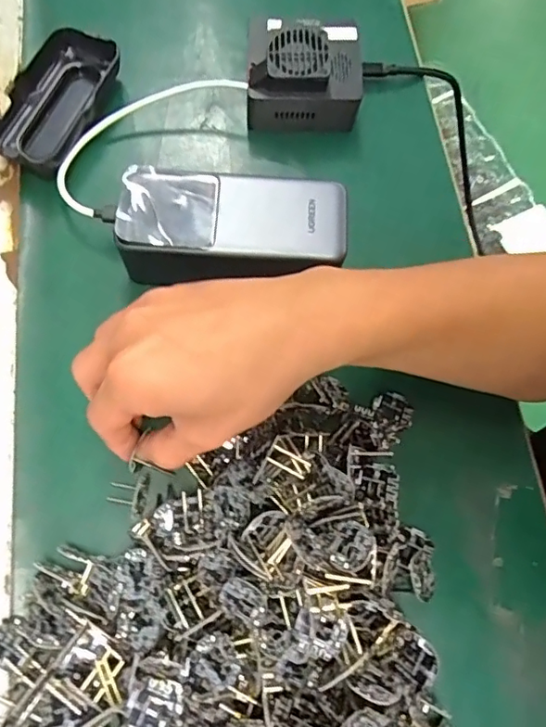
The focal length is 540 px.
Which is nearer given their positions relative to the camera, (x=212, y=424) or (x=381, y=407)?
(x=212, y=424)

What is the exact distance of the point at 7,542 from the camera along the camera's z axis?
0.962ft

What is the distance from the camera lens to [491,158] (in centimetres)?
91.9

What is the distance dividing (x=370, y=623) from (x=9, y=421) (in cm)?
22.1

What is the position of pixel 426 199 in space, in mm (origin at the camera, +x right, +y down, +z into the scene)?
(132, -141, 464)

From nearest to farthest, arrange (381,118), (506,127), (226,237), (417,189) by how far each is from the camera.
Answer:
(226,237) → (381,118) → (417,189) → (506,127)

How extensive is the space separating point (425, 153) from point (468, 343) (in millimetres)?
210

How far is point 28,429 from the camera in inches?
12.28

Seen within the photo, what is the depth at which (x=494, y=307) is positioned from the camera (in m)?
0.274

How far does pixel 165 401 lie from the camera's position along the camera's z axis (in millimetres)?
232

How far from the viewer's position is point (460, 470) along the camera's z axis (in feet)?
1.073

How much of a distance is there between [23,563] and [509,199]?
2.919 ft

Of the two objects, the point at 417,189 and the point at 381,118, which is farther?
the point at 417,189

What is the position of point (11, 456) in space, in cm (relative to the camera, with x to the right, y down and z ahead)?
(-14.9, 5.3, 30.6)

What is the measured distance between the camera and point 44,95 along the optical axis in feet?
1.178

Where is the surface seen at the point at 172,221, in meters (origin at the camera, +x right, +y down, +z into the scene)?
(-0.056, -0.080, 0.297)

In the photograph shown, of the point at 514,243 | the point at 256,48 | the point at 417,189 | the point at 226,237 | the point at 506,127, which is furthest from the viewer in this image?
the point at 506,127

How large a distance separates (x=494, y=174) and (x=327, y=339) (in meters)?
0.830

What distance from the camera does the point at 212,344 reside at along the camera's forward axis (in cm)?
22.6

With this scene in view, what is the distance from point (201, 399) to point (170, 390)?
0.046 ft

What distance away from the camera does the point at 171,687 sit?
10.46 inches

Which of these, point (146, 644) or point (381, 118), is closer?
point (146, 644)

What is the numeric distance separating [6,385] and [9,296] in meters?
0.057
